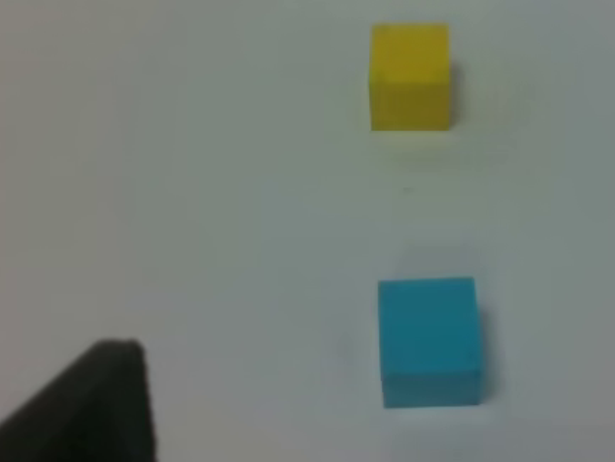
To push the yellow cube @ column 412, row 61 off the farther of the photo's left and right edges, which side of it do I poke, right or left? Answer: right
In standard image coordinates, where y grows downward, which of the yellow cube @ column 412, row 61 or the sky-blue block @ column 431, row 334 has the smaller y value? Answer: the yellow cube
